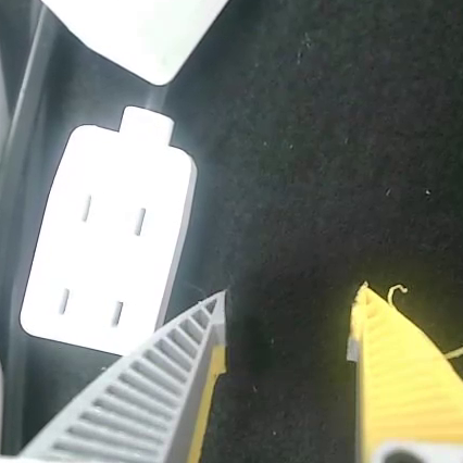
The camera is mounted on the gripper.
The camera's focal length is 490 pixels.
length (the white socket block at 115,221):
2.1 in.
